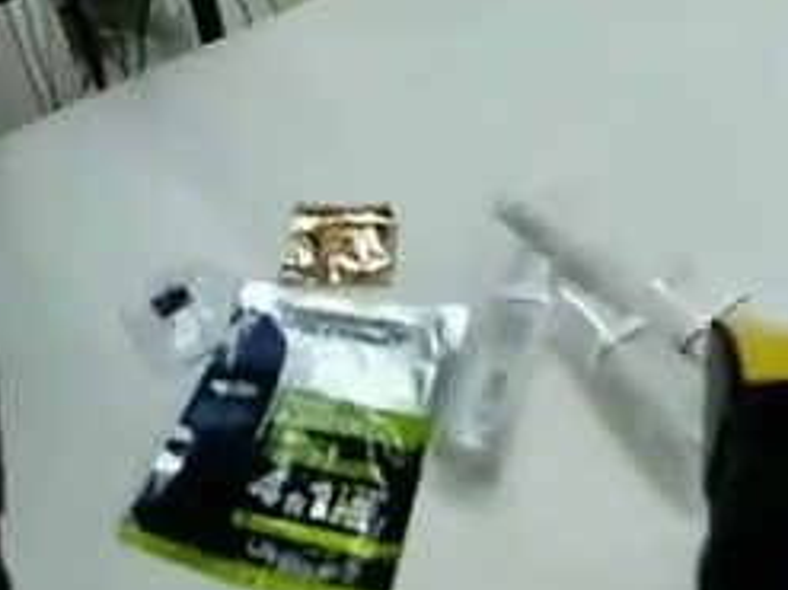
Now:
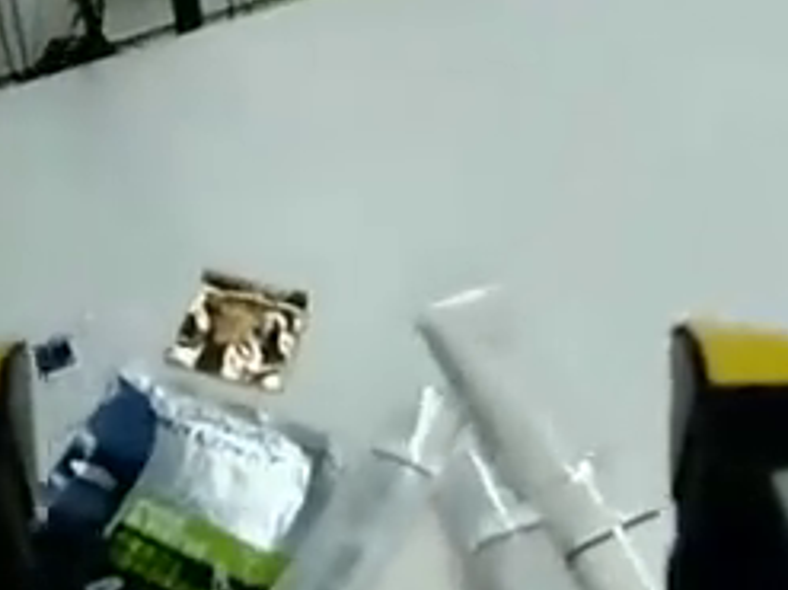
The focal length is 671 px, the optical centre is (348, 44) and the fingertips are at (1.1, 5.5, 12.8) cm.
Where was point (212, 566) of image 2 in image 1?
[366, 439]
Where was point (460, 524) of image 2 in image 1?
[576, 351]
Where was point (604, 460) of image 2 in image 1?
[685, 273]
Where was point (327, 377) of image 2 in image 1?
[426, 267]
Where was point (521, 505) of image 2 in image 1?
[626, 317]
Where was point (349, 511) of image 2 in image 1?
[487, 345]
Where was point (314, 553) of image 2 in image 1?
[462, 389]
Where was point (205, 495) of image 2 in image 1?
[346, 380]
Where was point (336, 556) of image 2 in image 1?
[486, 382]
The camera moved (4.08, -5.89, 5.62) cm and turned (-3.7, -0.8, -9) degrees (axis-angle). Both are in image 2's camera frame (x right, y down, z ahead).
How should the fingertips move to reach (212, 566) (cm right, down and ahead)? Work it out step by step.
In image 1: (366, 439)
Lens distortion: too large to triangulate
Estimated depth ≈ 20.5 cm
Right of the camera ≈ -5.5 cm
Down from the camera ≈ 21.0 cm
Offset = (right, down, depth) - fingertips = (-5.5, 21.0, 20.5) - (1.1, 5.5, 12.8) = (-6.6, 15.5, 7.7) cm
Between the fingers? no
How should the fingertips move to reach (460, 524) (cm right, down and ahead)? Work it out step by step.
In image 1: (576, 351)
Lens distortion: too large to triangulate
Estimated depth ≈ 21.9 cm
Right of the camera ≈ 4.6 cm
Down from the camera ≈ 19.6 cm
Offset = (right, down, depth) - fingertips = (4.6, 19.6, 21.9) - (1.1, 5.5, 12.8) = (3.5, 14.1, 9.1) cm
Between the fingers? no
